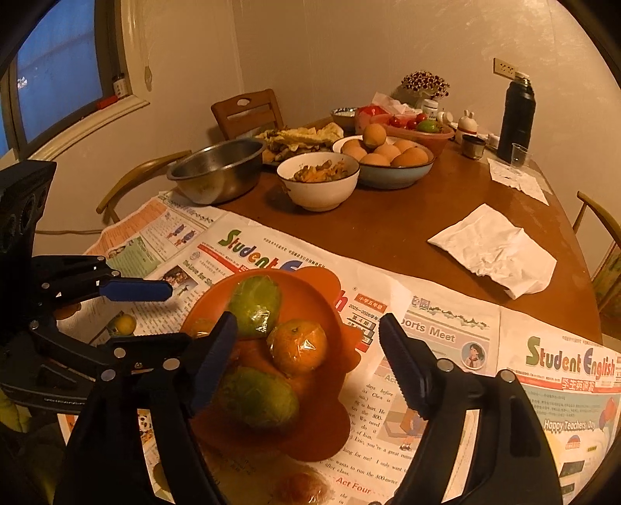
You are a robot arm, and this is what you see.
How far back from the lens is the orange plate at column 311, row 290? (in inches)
7.7

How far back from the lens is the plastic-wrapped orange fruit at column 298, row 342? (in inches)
5.8

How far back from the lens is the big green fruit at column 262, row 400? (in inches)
4.7

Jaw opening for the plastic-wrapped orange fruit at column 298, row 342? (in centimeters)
3.9

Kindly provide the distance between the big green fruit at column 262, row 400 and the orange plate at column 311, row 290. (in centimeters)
10.0

